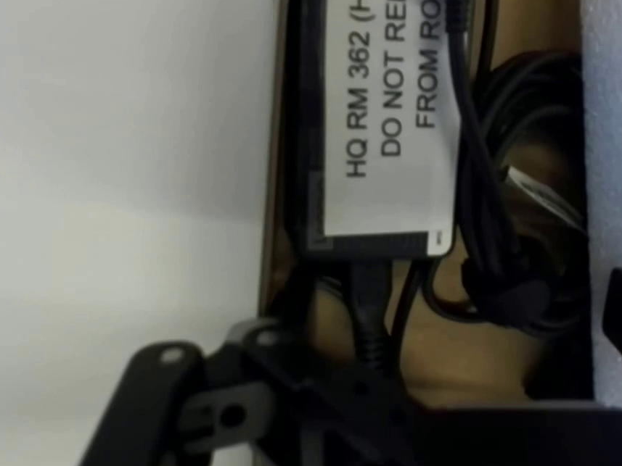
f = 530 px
Input: the black power adapter seen at (310, 202) or the point at (190, 318) nearer to camera
Output: The black power adapter seen at (310, 202)
Input: how far is it the point at (34, 432) to the black power adapter seen at (310, 202)
Roughly is fine.
Output: 0.13 metres
Input: Any idea how far the point at (456, 109) is from the point at (614, 388)? Roughly is fine.
Output: 0.10 metres
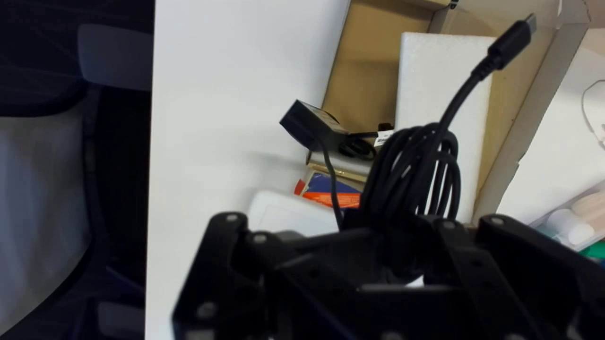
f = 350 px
Input: the slab seen at (435, 71) or the point at (566, 261) nearer to camera
Output: The point at (566, 261)
Input: how far is it the slab seen at (435, 71) to the point at (197, 182)
Roughly is fine.
Output: 0.41 metres
Input: Any idea how far the point at (384, 168) is from the point at (237, 100)? Roughly is fine.
Output: 0.41 metres
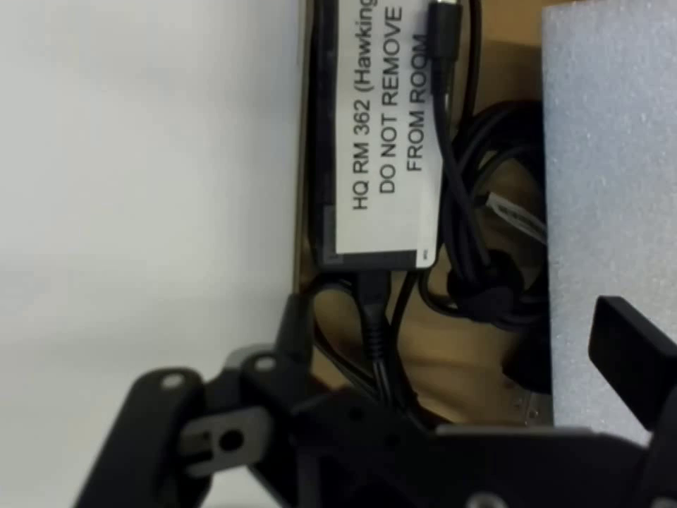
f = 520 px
Input: the point at (159, 219) or the white label seen at (387, 140) nearer to camera
Output: The white label seen at (387, 140)
Input: how far is it the white label seen at (387, 140) to the point at (534, 84)
Roughly is fine.
Output: 0.08 metres
Input: Any idea how far the tag seen at (517, 219) is from the brick seen at (324, 162)? Roughly is fine.
Output: 0.08 metres
